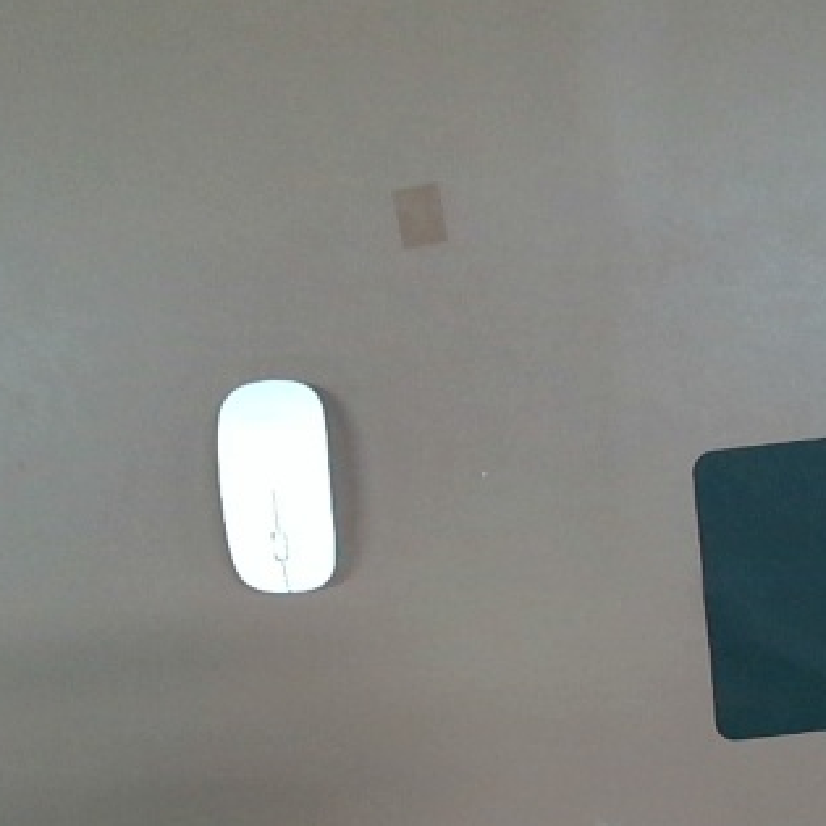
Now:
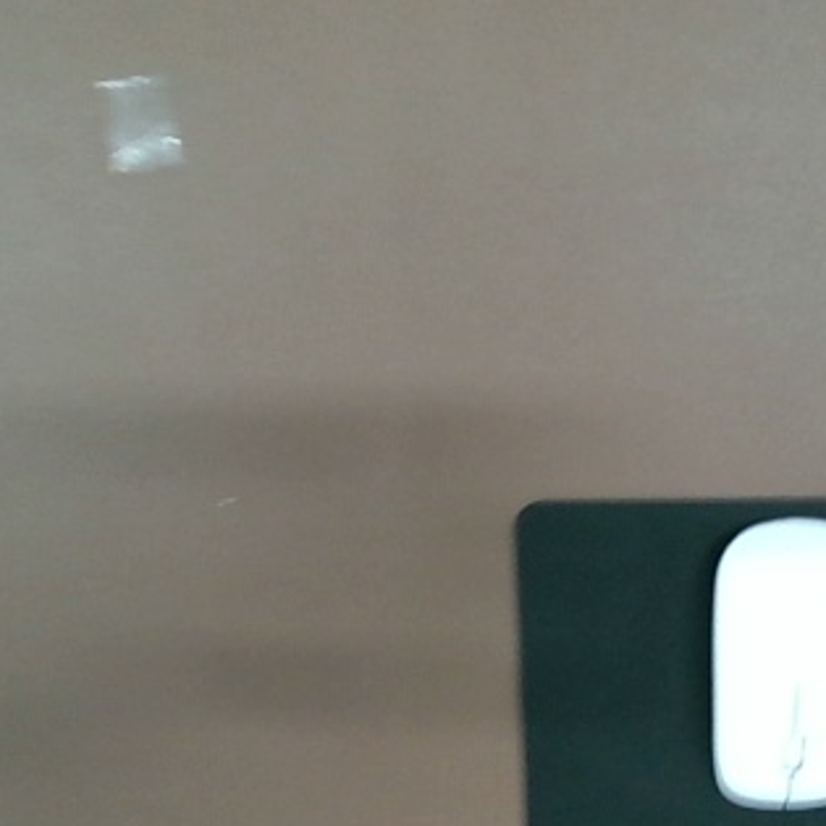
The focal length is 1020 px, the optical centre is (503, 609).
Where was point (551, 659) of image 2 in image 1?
[725, 565]
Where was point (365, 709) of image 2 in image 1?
[590, 620]
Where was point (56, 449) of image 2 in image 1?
[356, 448]
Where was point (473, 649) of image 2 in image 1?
[668, 564]
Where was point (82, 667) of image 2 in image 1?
[371, 614]
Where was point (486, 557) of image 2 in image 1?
[675, 494]
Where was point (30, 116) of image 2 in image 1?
[345, 216]
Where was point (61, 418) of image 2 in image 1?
[361, 425]
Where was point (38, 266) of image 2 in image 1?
[347, 317]
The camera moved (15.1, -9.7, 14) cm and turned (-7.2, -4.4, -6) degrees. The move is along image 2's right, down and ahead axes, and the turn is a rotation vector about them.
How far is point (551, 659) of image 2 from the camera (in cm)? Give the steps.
In image 1: (725, 565)
Lens distortion: small
Without the rotation = (725, 565) rotated by (7.2, 4.4, 6) degrees = (822, 462)
Shift in x = 822 - 551 = 271 px
Pixels from centre = 822 - 503 = 319 px
Depth = (focal length × move right - pixels from centre × move ahead) / shift = (1020 × 15.1 - 319 × 14) / 271 = (15402 - 4466) / 271 = 10936 / 271 = 40.4 cm
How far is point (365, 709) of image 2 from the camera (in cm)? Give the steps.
In image 1: (590, 620)
Lens distortion: small
Without the rotation = (590, 620) rotated by (7.2, 4.4, 6) degrees = (675, 504)
Shift in x = 675 - 365 = 310 px
Pixels from centre = 675 - 503 = 172 px
Depth = (focal length × move right - pixels from centre × move ahead) / shift = (1020 × 15.1 - 172 × 14) / 310 = (15402 - 2408) / 310 = 12994 / 310 = 41.9 cm
